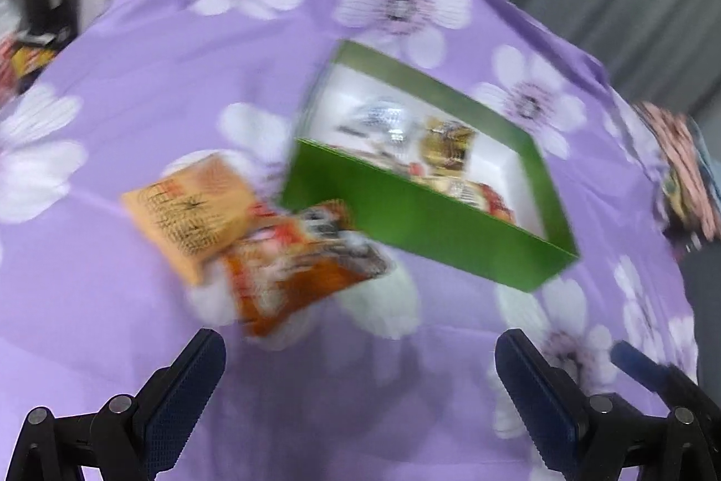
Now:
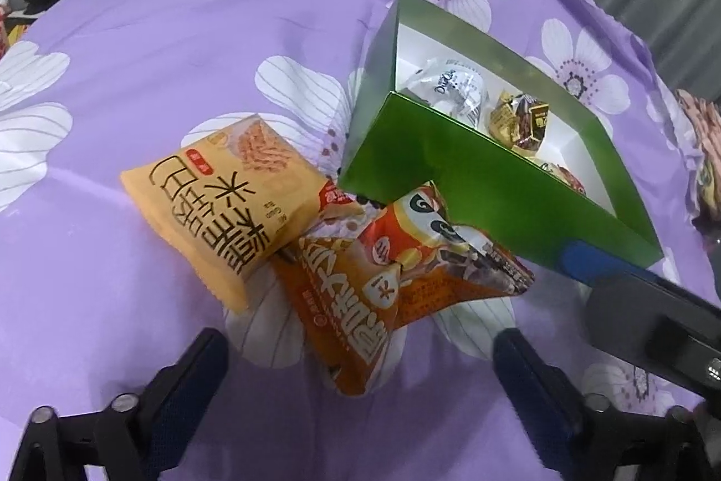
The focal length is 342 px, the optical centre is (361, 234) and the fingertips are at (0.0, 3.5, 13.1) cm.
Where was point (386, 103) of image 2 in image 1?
[297, 145]
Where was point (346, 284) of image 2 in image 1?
[260, 267]
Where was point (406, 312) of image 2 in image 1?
[310, 289]
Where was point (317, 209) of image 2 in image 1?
[251, 220]
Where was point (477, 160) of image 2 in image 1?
[381, 184]
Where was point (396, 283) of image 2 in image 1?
[292, 266]
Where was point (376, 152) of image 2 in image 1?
[302, 179]
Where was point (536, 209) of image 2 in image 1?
[435, 221]
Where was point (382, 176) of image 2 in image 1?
[308, 196]
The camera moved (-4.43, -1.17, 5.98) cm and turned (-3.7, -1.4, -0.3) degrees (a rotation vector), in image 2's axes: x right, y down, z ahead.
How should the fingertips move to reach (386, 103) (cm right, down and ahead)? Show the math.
In image 1: (297, 145)
Lens distortion: small
Without the rotation = (297, 145) rotated by (3.7, 1.4, 0.3) degrees = (305, 121)
Parallax in x = 305 − 386 = -81 px
Pixels from centre = 305 − 361 = -56 px
Depth = (focal length × move right − pixels from centre × move ahead) ÷ parallax = (342 × (-4.43) − (-56) × 5.98) ÷ (-81) = (-1515.06 − (-334.88)) ÷ (-81) = -1180.18 ÷ (-81) = 14.6 cm
Right of the camera ≈ 1.1 cm
Down from the camera ≈ -5.9 cm
Offset = (right, down, depth) − fingertips = (1.1, -5.9, 14.6) − (0.0, 3.5, 13.1) = (1.1, -9.4, 1.5) cm
If I closed now, would that point be between the fingertips? no
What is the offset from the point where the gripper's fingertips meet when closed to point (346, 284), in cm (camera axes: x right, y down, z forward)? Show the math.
In image 1: (260, 267)
Lens distortion: small
Without the rotation = (260, 267) rotated by (3.7, 1.4, 0.3) degrees = (269, 244)
Parallax in x = 269 − 346 = -77 px
Pixels from centre = 269 − 361 = -92 px
Depth = (focal length × move right − pixels from centre × move ahead) ÷ parallax = (342 × (-4.43) − (-92) × 5.98) ÷ (-77) = (-1515.06 − (-550.16)) ÷ (-77) = -964.9 ÷ (-77) = 12.5 cm
Right of the camera = (x − centre x) × depth ÷ focal length = (346 − 361) × 12.5 ÷ 342 = -0.5 cm
Down from the camera = (y − centre y) × depth ÷ focal length = (284 − 234) × 12.5 ÷ 342 = 1.8 cm
Offset = (right, down, depth) − fingertips = (-0.5, 1.8, 12.5) − (0.0, 3.5, 13.1) = (-0.5, -1.7, -0.6) cm
If I closed now, would that point be between the fingertips? maybe
